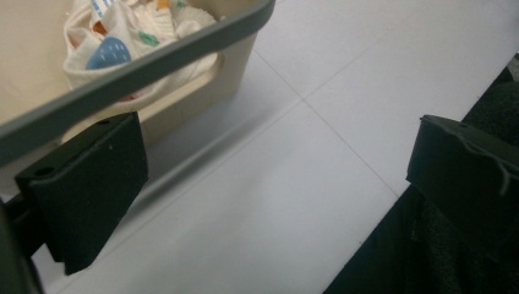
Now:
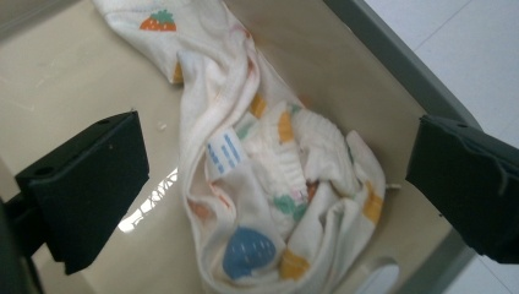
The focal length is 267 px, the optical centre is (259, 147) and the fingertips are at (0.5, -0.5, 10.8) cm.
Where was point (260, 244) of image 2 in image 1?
[115, 46]
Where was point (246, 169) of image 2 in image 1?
[116, 5]
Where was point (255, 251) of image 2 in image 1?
[110, 52]
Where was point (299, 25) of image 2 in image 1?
out of view
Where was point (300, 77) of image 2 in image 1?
out of view
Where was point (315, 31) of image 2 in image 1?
out of view
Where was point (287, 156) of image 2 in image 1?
[161, 18]
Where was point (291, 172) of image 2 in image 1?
[164, 28]
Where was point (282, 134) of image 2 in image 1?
[159, 4]
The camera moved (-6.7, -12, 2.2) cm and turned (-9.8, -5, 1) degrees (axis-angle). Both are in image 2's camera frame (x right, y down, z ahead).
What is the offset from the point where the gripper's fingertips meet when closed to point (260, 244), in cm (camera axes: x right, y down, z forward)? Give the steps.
Match in image 1: (115, 46)
Lens distortion: small
Corrected for the turn = (115, 46) rotated by (9.8, 5, -1) degrees = (131, -2)
Disparity in y = -2 - 244 = -246 px
Pixels from centre = -2 - 147 = -149 px
Depth = (focal length * move down - pixels from centre * move ahead) / disparity = (267 * (-12) - (-149) * 2.2) / (-246) = (-3204 - (-327.8)) / (-246) = -2876.2 / (-246) = 11.7 cm
Right of the camera = (x - centre x) * depth / focal length = (260 - 259) * 11.7 / 267 = 0.0 cm
Down from the camera = (y - centre y) * depth / focal length = (244 - 147) * 11.7 / 267 = 4.3 cm
From the fingertips = (right, down, depth) - fingertips = (0.0, 4.3, 11.7) - (0.5, -0.5, 10.8) = (-0.5, 4.8, 0.9) cm
Would closing now pinch that exact spot? no
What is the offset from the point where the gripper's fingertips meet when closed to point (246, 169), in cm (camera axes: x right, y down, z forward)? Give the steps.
Match in image 1: (116, 5)
Lens distortion: small
Corrected for the turn = (116, 5) rotated by (9.8, 5, -1) degrees = (128, -49)
Disparity in y = -49 - 169 = -218 px
Pixels from centre = -49 - 147 = -196 px
Depth = (focal length * move down - pixels from centre * move ahead) / disparity = (267 * (-12) - (-196) * 2.2) / (-218) = (-3204 - (-431.2)) / (-218) = -2772.8 / (-218) = 12.7 cm
Right of the camera = (x - centre x) * depth / focal length = (246 - 259) * 12.7 / 267 = -0.6 cm
Down from the camera = (y - centre y) * depth / focal length = (169 - 147) * 12.7 / 267 = 1.0 cm
From the fingertips = (right, down, depth) - fingertips = (-0.6, 1.0, 12.7) - (0.5, -0.5, 10.8) = (-1.1, 1.5, 1.9) cm
Would closing now pinch that exact spot? no
